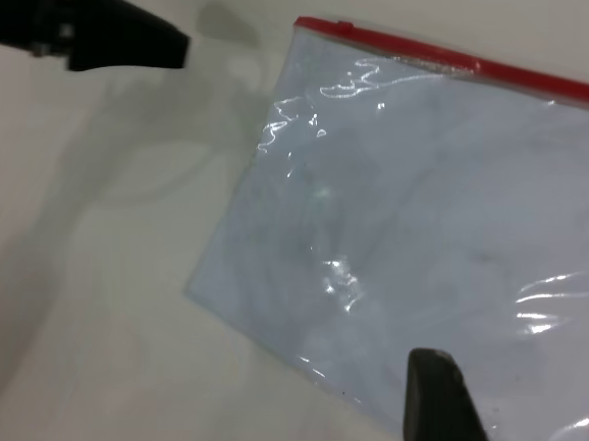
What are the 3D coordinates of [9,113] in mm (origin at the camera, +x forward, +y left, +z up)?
(639, 293, 110)

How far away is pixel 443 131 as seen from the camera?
386 mm

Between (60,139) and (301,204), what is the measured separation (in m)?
0.283

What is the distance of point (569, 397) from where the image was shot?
31.5 cm

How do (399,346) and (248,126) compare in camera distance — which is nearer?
(399,346)

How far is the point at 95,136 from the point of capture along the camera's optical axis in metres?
0.559

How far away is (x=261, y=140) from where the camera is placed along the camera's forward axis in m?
0.461

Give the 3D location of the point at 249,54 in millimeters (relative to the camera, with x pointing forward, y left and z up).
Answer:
(491, 36, 131)

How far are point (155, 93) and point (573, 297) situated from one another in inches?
14.49

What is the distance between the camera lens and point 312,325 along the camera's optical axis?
0.395m

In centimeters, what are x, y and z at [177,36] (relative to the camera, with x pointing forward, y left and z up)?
(34.8, 6.5, 10.4)

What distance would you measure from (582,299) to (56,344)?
400 mm

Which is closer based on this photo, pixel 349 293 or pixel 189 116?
pixel 349 293

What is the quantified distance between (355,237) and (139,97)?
0.258 metres

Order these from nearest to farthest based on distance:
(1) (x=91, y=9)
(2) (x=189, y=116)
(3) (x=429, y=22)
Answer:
(1) (x=91, y=9), (3) (x=429, y=22), (2) (x=189, y=116)

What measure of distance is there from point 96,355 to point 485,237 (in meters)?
0.312

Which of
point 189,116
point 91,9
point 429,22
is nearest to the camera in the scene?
point 91,9

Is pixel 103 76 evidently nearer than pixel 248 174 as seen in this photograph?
No

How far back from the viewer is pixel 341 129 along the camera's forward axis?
42.3cm

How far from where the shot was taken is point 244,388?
41.1 cm

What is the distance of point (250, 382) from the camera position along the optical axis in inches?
16.13

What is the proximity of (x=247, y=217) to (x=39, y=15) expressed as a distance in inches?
7.54

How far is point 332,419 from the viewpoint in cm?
37.4
